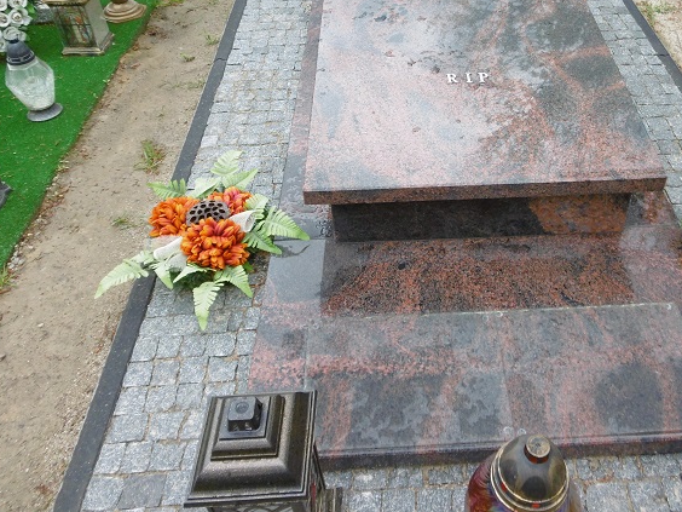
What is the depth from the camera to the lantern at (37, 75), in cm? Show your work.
Opposite edges: (6, 44), (55, 117)
Actual size parallel to the image plane ≈ 27.6 cm
Size in pixels = √((55 - 6)² + (117 - 44)²) = 88 px
Focal length ≈ 670 px
Depth = focal length · actual size / size in pixels = 670 · 27.6 / 88 = 210.1 cm
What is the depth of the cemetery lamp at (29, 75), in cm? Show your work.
Opposite edges: (6, 42), (56, 116)
Actual size parallel to the image plane ≈ 27.8 cm
Size in pixels = √((56 - 6)² + (116 - 42)²) = 89 px
Depth = focal length · actual size / size in pixels = 670 · 27.8 / 89 = 209.3 cm
